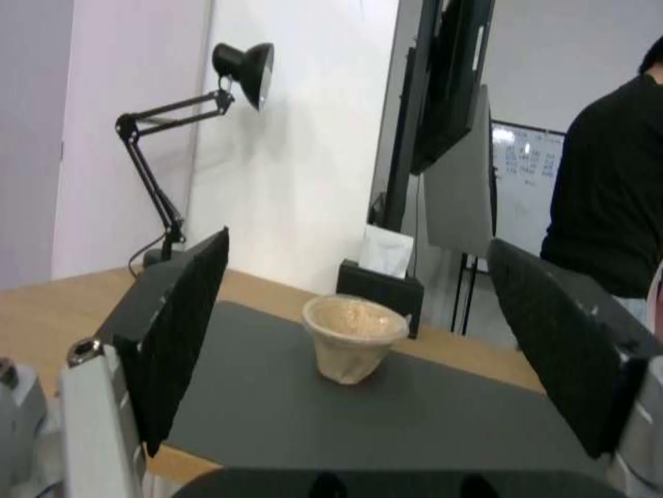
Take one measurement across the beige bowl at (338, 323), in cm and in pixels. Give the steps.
Real size ~ 13.1 cm
Edge pixels: (313, 299), (379, 362)
Size in pixels = sqrt((379 - 313)**2 + (362 - 299)**2) = 91 px
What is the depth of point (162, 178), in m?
0.952
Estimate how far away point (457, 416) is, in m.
0.470
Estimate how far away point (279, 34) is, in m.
0.943
